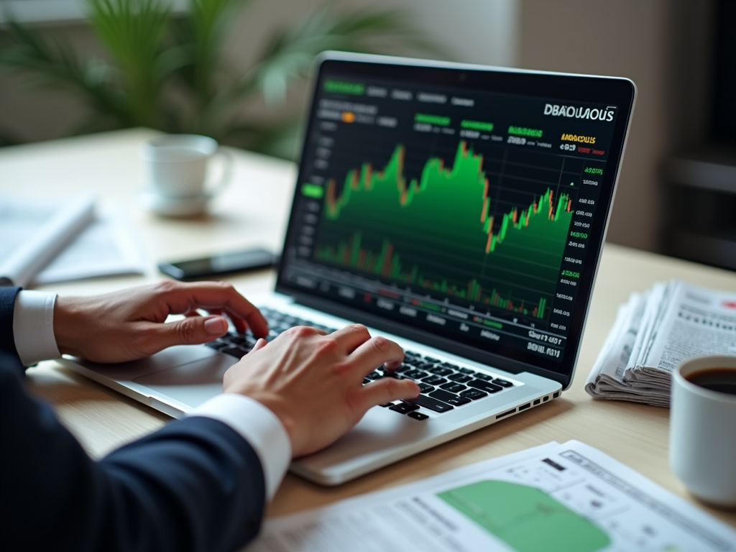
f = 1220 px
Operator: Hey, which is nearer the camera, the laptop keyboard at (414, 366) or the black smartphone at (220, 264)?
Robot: laptop keyboard
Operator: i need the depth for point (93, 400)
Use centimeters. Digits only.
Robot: 92.7
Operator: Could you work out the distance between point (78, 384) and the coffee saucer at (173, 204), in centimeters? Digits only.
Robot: 48.2
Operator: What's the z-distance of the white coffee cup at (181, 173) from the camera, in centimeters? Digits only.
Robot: 140.4
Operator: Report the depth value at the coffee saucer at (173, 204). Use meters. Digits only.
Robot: 1.407
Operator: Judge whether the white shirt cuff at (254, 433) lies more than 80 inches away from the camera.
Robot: No.
